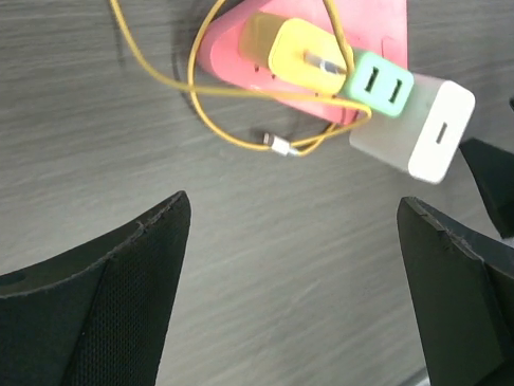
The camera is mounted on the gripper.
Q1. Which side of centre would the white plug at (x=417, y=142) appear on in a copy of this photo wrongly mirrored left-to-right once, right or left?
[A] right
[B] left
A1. [B] left

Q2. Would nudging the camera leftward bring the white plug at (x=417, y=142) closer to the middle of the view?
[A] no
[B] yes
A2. [A] no

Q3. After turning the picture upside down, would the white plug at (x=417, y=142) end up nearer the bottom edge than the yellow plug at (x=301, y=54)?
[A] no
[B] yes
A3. [A] no

